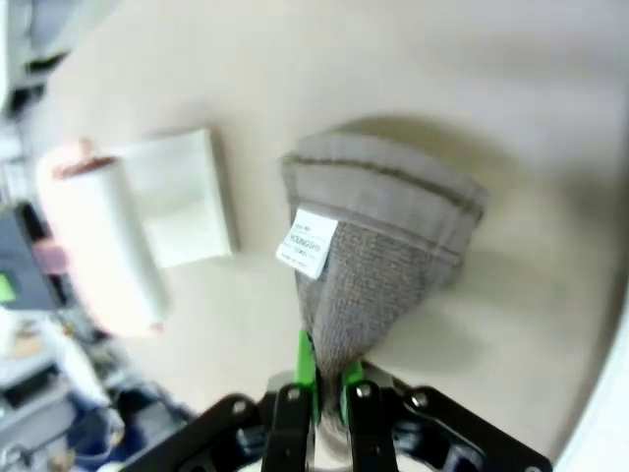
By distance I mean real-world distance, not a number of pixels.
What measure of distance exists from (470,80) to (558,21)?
0.189ft

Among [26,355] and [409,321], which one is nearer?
[409,321]

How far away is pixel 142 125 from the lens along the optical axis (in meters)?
0.32

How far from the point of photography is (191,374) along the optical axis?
47.8cm

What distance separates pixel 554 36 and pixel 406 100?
0.09m

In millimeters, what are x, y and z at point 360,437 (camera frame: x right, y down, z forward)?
(11, 48, 79)

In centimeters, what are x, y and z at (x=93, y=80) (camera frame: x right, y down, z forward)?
(-27.9, -20.5, 36.0)

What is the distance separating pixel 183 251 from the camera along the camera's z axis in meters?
0.26

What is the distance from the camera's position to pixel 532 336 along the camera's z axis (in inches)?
6.98

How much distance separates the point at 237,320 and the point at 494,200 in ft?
0.87

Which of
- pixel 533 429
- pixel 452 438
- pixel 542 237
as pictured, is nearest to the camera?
pixel 452 438

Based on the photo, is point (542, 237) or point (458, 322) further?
point (458, 322)

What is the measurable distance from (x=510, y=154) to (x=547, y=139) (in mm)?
21

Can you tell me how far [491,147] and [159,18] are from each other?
29.0 centimetres

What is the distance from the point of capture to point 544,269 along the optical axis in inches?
6.38

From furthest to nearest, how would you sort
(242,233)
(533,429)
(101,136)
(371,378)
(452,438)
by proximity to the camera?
1. (101,136)
2. (242,233)
3. (533,429)
4. (371,378)
5. (452,438)

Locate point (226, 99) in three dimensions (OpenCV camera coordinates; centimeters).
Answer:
(-6.6, -10.6, 24.8)

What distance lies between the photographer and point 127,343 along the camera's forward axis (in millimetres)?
632

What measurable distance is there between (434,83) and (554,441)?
0.25 metres

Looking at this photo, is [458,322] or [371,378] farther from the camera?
[458,322]

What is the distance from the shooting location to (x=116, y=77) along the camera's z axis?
1.067 ft

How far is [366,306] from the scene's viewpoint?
5.14 inches

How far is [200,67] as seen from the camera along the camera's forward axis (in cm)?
25.0
